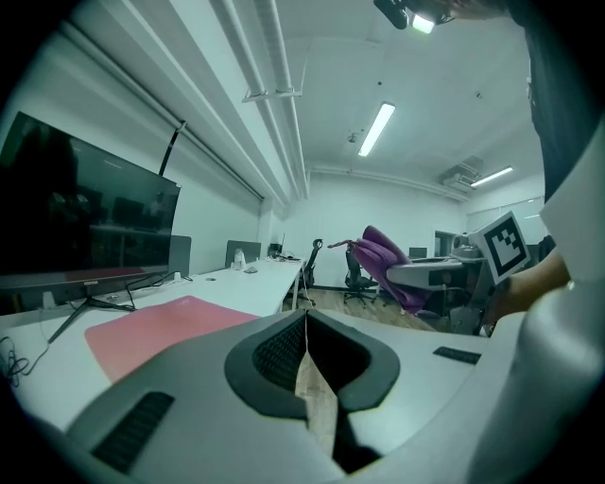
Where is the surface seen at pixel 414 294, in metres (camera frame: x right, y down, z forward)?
(0.142, 0.069, 0.150)

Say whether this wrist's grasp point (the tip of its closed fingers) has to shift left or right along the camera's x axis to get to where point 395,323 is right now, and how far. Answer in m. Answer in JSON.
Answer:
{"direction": "right", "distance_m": 1.346}

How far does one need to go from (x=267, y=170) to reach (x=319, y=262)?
7.131 feet

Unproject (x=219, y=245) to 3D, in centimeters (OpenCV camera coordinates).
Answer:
(-90.5, 4.9, 140.4)

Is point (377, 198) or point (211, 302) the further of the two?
point (377, 198)

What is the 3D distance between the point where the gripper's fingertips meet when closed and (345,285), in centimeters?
328.5

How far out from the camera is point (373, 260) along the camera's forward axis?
18.2 cm

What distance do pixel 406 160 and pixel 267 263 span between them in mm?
3613

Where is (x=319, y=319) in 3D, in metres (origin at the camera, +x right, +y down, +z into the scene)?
(0.010, 0.054, 0.089)

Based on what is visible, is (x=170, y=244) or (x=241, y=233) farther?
(x=241, y=233)

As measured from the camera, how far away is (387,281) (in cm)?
18.0

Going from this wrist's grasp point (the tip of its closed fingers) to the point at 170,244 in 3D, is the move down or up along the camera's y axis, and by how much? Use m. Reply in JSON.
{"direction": "up", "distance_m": 0.036}

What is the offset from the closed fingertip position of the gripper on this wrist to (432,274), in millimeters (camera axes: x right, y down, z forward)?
(145, -13, 23)

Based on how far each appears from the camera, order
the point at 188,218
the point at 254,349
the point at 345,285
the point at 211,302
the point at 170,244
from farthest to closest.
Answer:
1. the point at 345,285
2. the point at 188,218
3. the point at 170,244
4. the point at 211,302
5. the point at 254,349

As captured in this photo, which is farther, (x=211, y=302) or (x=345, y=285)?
(x=345, y=285)

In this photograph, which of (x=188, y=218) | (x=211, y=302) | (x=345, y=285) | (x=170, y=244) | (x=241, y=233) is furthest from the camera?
(x=345, y=285)

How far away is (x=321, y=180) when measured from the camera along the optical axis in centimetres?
332.8

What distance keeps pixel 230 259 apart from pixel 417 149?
377.2 centimetres

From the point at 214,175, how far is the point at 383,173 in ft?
11.415

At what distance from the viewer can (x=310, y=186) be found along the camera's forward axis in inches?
131.35

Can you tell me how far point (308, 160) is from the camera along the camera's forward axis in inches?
124.65

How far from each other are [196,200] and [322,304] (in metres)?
2.347

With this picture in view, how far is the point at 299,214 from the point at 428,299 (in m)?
3.254

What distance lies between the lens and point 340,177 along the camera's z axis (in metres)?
3.305

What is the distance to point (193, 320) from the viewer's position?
1.132 feet

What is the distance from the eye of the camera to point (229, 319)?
0.412 metres

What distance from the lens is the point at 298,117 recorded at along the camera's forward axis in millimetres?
1961
